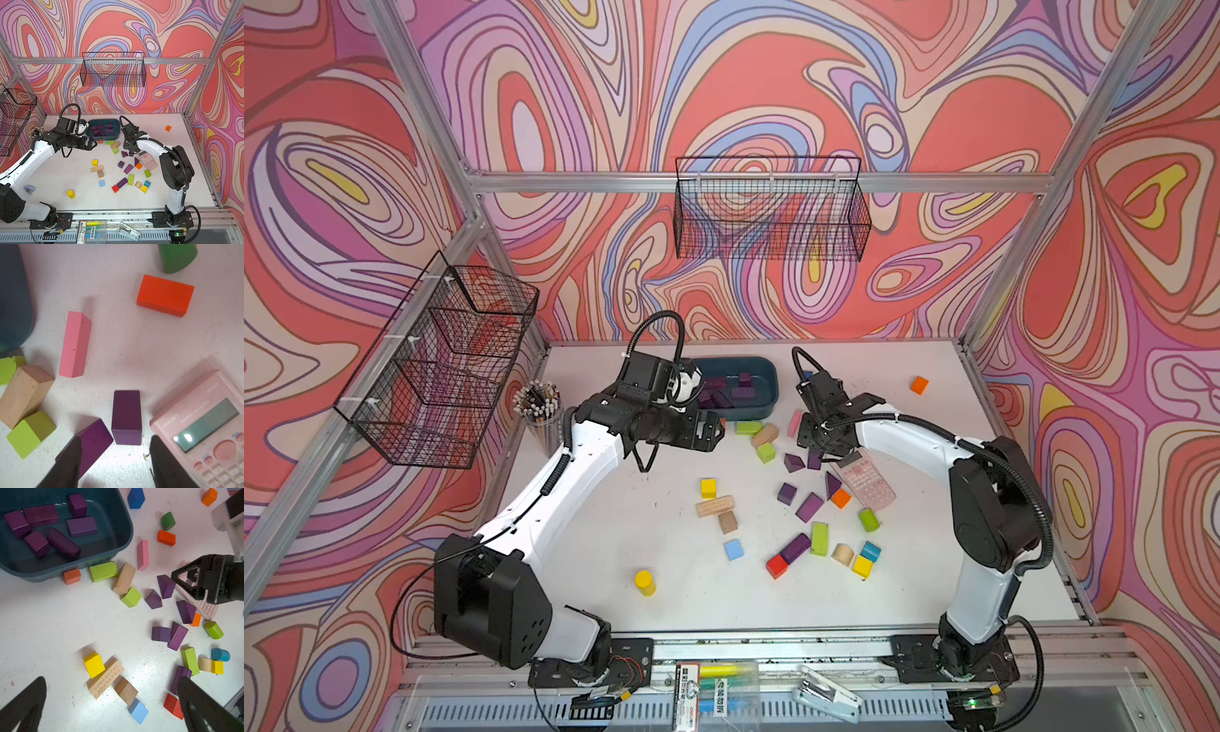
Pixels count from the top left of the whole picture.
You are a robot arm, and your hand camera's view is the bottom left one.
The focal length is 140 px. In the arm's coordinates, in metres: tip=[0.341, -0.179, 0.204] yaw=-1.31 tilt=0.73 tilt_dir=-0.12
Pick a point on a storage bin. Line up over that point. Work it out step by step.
Storage bin: at (42, 574)
Going straight down, the gripper lands at: (81, 654)
Gap right in the image: about -0.071 m
Gap up in the image: about 0.117 m
Image right, in the arm's axes = (cos(yaw), sin(yaw)) = (cos(-1.31), sin(-1.31)) = (0.258, -0.966)
Image up, in the arm's axes = (-sin(yaw), cos(yaw)) = (0.966, 0.258)
Move = gap right * image right + gap up * image up = -0.071 * (0.258, -0.966) + 0.117 * (0.966, 0.258) = (0.095, 0.099) m
New position = tip + move = (0.341, -0.179) + (0.095, 0.099) = (0.436, -0.080) m
Distance to move = sqrt(0.095^2 + 0.099^2) = 0.137 m
Lined up before the move (within 0.02 m)? 0.137 >= 0.02, so no
